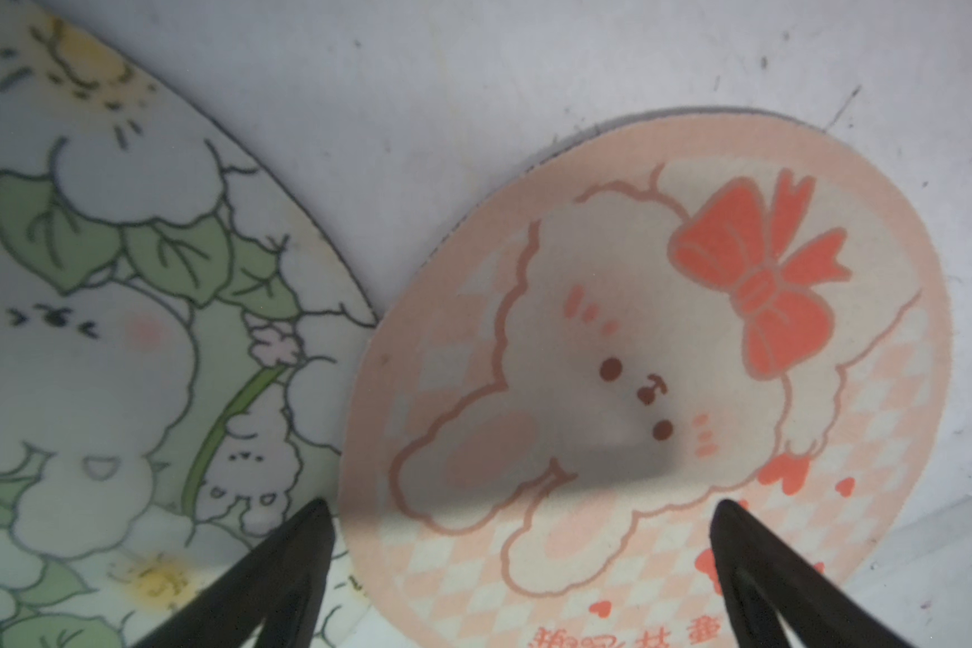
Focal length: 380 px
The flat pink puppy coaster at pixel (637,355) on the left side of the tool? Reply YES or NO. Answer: NO
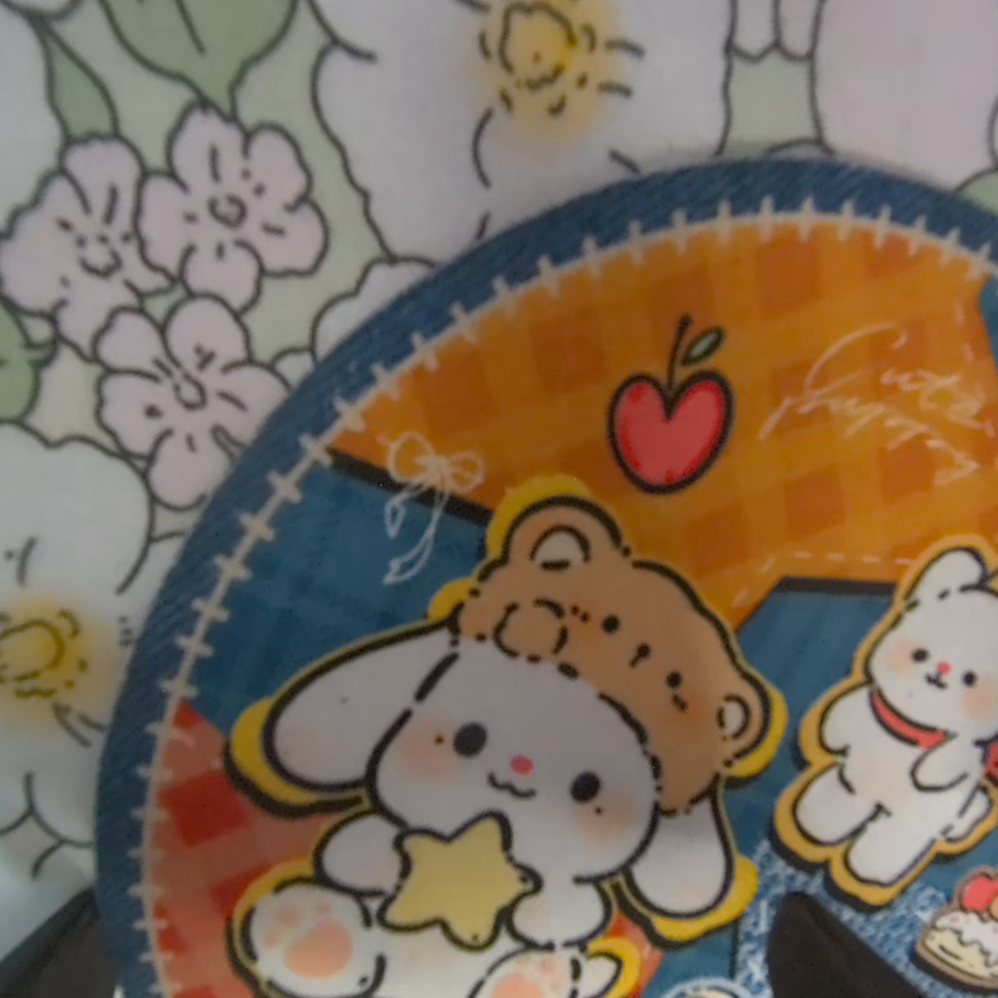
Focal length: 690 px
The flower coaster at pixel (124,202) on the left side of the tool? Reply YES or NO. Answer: YES
